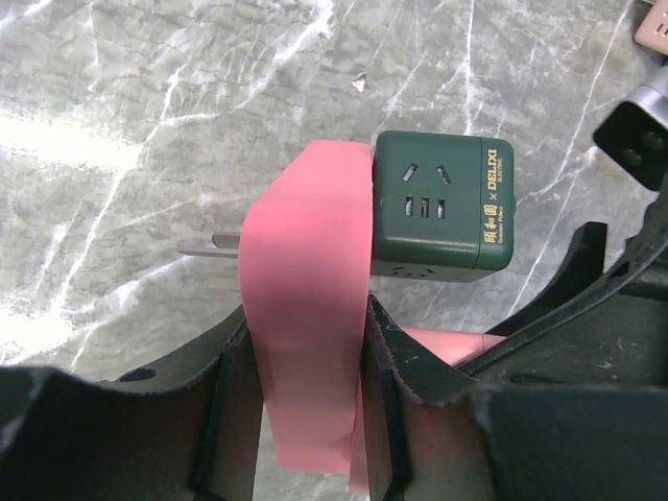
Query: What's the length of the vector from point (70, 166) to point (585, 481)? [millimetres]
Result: The distance of point (70, 166) from point (585, 481) is about 234mm.
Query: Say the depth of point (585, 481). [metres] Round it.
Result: From the viewpoint of this photo, point (585, 481) is 0.03m away.
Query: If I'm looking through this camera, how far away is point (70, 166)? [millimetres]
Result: Measured from the camera, point (70, 166) is 200mm away.
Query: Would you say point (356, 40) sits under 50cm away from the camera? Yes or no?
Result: Yes
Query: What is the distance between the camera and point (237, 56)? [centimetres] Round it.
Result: The z-distance from the camera to point (237, 56) is 23cm.
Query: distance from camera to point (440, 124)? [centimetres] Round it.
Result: The camera is separated from point (440, 124) by 29cm.
